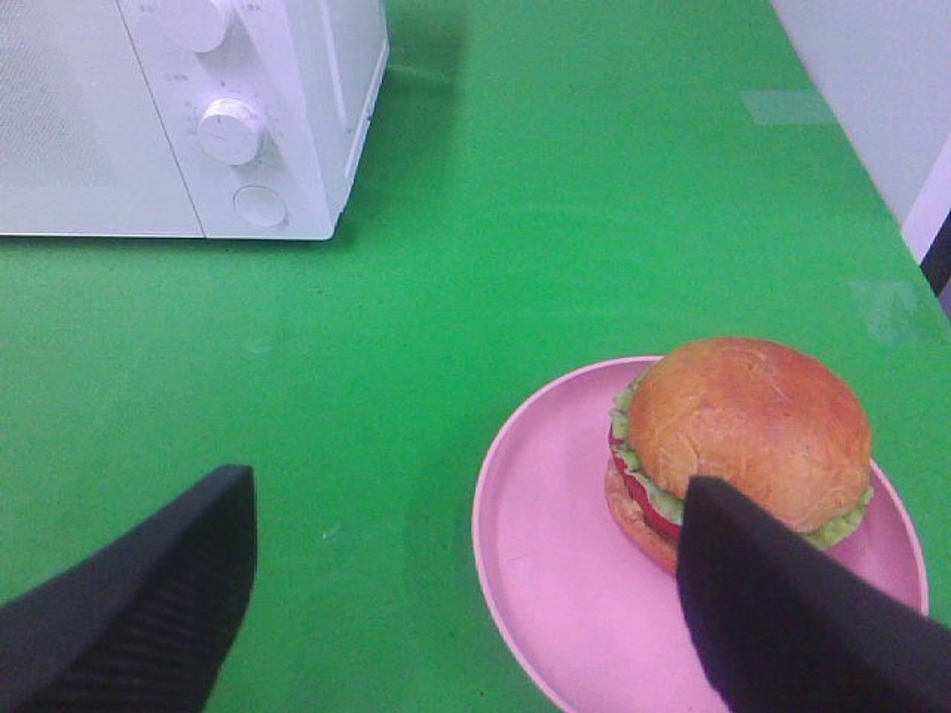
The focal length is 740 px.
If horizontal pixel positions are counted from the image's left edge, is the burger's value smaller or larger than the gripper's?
larger
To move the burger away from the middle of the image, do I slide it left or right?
right
